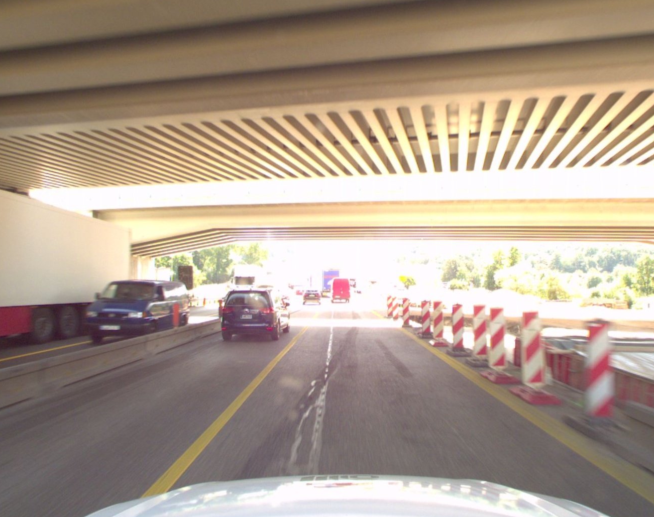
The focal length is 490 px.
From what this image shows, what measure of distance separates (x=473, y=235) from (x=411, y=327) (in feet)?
61.2

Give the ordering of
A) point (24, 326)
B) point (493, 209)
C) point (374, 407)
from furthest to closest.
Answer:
point (493, 209)
point (24, 326)
point (374, 407)

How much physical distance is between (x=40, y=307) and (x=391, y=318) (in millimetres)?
16174

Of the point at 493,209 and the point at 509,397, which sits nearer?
the point at 509,397

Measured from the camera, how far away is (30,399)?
22.7 feet

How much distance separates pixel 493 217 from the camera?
28888 mm

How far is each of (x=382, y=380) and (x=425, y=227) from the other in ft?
81.2

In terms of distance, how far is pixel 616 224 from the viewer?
88.1ft

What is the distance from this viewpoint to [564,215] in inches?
1097

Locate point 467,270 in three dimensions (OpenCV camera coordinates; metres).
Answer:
(2.81, 0.24, 9.70)

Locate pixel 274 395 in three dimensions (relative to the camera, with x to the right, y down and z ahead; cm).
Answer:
(-80, 203, 720)

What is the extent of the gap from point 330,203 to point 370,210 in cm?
266

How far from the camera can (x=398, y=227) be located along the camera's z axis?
32443 millimetres

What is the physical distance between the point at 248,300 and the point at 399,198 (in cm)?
1623

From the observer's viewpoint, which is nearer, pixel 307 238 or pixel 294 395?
pixel 294 395

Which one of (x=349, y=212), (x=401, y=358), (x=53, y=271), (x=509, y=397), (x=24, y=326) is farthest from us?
(x=349, y=212)

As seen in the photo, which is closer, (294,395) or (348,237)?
(294,395)

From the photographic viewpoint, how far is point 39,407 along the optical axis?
653 centimetres

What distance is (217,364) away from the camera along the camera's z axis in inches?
407

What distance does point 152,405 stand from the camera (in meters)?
6.57

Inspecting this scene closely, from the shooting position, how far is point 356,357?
37.2 ft

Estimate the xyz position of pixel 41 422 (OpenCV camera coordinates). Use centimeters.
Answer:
(-339, 193, 572)

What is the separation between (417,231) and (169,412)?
29.2 m
